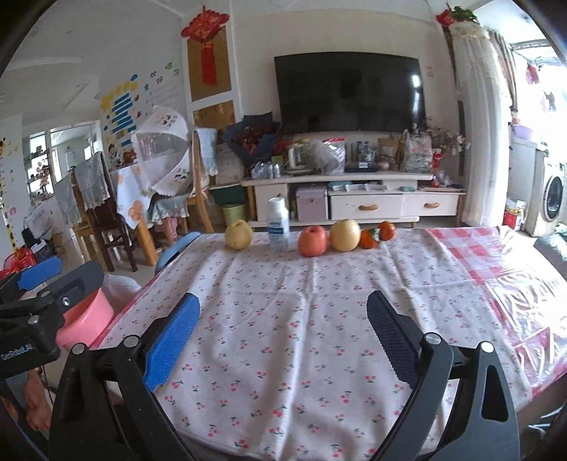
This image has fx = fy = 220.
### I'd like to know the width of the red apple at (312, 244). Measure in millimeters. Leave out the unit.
68

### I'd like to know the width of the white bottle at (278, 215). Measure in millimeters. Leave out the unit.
54

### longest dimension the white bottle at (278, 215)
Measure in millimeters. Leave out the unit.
140

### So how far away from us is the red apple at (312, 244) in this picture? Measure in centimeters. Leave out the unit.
50.8

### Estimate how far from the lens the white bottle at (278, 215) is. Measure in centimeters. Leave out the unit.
53.3

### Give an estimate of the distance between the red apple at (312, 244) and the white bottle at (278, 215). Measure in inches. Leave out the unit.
4.2

